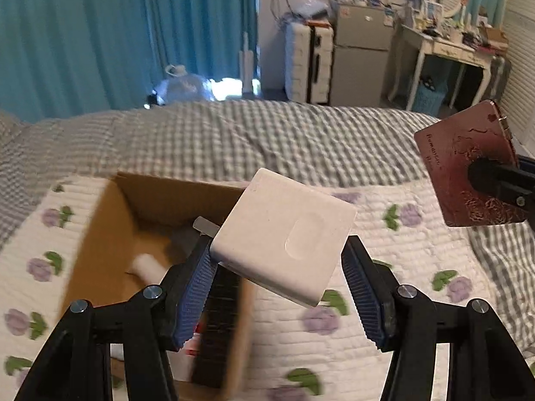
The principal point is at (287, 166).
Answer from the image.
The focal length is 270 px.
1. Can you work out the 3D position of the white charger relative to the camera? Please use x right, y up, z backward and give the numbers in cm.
(0.2, -2.5, -10.3)
